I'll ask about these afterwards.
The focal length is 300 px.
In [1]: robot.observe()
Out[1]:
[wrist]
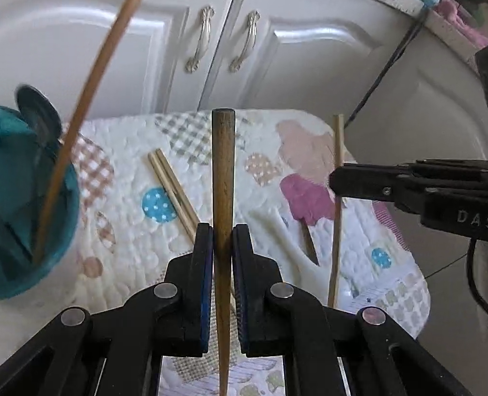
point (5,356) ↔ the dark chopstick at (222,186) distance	24.0 cm.
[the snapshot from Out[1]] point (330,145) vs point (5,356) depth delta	28.8 cm.
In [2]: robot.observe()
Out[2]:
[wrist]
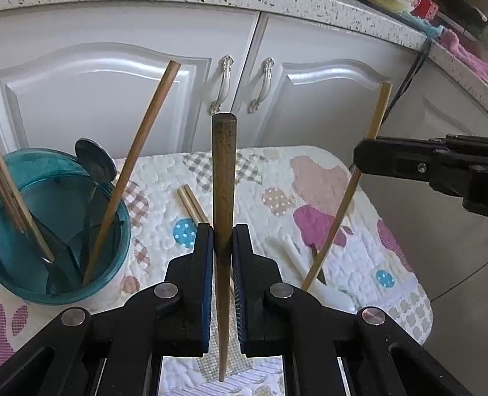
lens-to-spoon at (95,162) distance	20.0 cm.
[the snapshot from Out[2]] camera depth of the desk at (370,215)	45.9 cm.
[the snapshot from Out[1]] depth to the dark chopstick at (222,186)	10.5 cm.
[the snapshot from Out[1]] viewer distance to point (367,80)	60.6 cm.
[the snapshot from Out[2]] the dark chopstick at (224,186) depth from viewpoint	10.4 cm.
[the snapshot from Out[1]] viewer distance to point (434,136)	54.9 cm.
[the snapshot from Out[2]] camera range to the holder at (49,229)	20.8 cm.
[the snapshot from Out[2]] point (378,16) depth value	40.3 cm.
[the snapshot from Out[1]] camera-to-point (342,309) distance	30.0 cm.
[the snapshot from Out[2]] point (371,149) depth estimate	14.6 cm.
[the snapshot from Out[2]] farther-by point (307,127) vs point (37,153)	40.8 cm.
